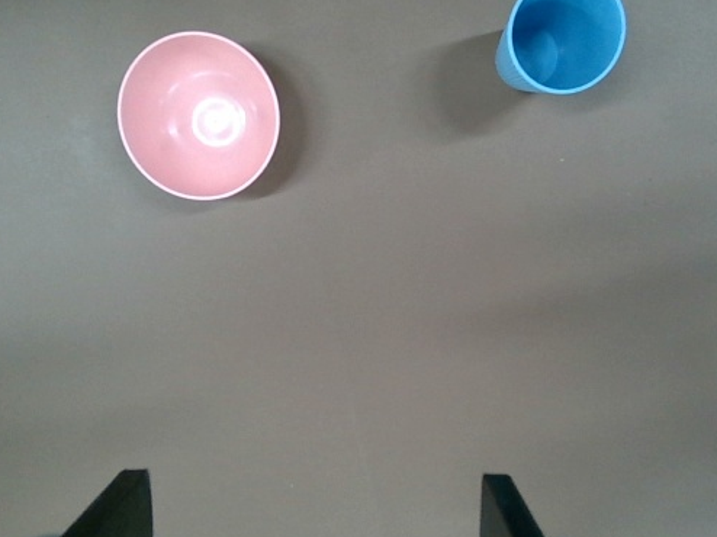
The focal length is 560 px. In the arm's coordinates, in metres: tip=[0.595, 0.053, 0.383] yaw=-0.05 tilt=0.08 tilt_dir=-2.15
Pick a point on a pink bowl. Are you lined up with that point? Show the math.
Pink bowl: at (199, 100)
Where the gripper would land: (360, 267)
Gap right in the picture ≈ -0.141 m
Gap up in the picture ≈ 0.156 m
Picture right, in the arm's axes = (cos(yaw), sin(yaw)) = (cos(-0.05), sin(-0.05)) = (0.999, -0.050)
Picture up, in the arm's axes = (-sin(yaw), cos(yaw)) = (0.050, 0.999)
Move = gap right · picture right + gap up · picture up = -0.141 · (0.999, -0.050) + 0.156 · (0.050, 0.999) = (-0.133, 0.163) m
New position = tip + move = (0.595, 0.053) + (-0.133, 0.163) = (0.462, 0.216) m
Distance to move = √((-0.133)² + 0.163²) = 0.210 m
Lined up (within 0.02 m)? 0.210 ≥ 0.02, so no
